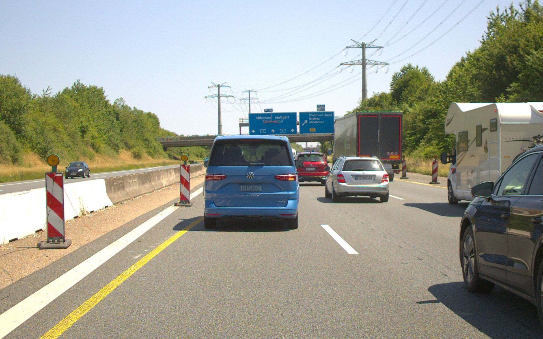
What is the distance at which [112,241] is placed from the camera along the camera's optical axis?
16168mm

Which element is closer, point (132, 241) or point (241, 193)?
point (132, 241)

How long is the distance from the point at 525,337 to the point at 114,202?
20.6m

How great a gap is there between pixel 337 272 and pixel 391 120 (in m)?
41.6

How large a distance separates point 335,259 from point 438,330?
18.1ft

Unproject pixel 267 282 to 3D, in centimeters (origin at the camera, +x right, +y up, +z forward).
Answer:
(-2, -136, 1138)

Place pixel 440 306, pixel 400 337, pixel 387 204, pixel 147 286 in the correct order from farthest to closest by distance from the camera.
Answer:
pixel 387 204, pixel 147 286, pixel 440 306, pixel 400 337

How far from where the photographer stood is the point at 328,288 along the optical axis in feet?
35.8

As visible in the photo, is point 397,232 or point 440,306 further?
point 397,232

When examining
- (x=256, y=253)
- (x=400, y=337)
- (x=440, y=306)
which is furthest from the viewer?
(x=256, y=253)

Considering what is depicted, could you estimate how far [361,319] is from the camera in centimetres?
887

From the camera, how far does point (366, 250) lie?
15107 mm

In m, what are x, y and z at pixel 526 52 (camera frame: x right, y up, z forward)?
(19.93, 8.75, 75.21)

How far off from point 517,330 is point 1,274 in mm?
6556

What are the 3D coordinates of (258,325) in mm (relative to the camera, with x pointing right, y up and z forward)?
(-97, -1410, 8638)

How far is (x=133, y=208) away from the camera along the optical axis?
26245 mm

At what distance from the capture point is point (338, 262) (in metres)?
13.6

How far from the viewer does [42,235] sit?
1757cm

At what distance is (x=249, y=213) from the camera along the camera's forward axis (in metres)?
18.3

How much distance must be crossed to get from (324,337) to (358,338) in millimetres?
307

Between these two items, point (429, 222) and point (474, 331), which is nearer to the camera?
point (474, 331)

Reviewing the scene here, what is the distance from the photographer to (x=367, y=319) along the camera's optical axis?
29.1ft

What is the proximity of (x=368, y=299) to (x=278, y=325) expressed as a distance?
5.68 ft
